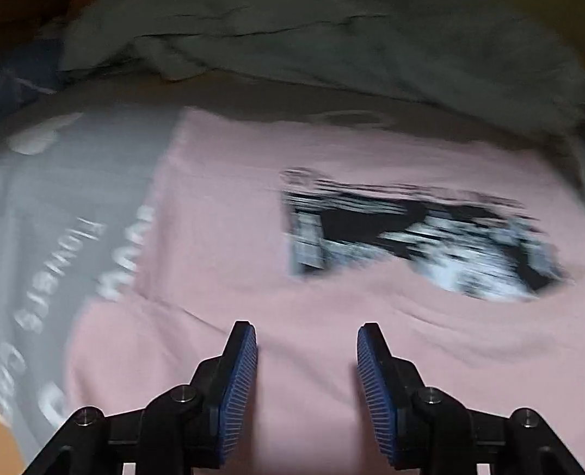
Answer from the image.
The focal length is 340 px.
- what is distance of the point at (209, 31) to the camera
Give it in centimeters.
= 54.6
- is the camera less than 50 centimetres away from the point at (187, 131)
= yes
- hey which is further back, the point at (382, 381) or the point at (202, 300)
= point at (202, 300)
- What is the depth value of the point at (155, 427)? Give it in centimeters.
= 6.3
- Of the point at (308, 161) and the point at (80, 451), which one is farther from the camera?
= point at (308, 161)
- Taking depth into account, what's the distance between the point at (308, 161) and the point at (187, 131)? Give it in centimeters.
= 12.7
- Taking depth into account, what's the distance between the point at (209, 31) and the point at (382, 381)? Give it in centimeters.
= 66.1
